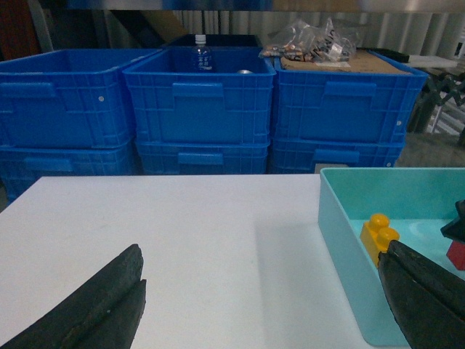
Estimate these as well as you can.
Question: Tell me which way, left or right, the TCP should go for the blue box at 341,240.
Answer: right

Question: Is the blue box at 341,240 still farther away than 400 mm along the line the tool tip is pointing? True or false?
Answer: False.

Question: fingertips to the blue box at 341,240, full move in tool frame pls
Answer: 122 mm to the right, 182 mm down, 205 mm forward.

